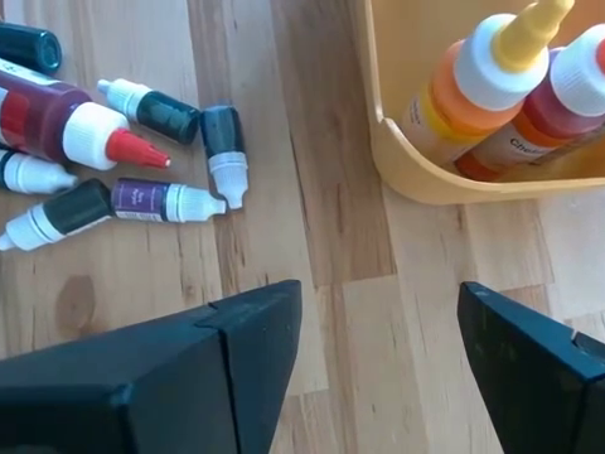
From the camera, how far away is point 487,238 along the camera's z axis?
0.214 metres

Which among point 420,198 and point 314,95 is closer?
point 420,198

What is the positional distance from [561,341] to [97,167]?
191 mm

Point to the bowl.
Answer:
(541, 177)

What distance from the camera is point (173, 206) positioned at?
0.194 m

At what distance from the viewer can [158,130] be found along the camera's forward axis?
204mm

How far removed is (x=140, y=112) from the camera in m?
0.200

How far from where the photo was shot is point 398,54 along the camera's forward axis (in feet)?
0.749

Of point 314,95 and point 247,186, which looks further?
point 314,95

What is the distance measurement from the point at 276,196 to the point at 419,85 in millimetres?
102

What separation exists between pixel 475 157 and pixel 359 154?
0.197ft

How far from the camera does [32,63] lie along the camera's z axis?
204 millimetres

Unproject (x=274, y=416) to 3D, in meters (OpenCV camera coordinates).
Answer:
(-0.005, 0.038, 0.082)

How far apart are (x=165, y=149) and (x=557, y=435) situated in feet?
0.660

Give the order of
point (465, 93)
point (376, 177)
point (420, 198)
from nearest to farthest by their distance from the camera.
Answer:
point (465, 93) → point (420, 198) → point (376, 177)

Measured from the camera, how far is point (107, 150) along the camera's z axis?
0.189 meters

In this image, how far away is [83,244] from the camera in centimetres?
20.4

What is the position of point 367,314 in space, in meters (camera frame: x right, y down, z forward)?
(0.033, 0.044, 0.205)
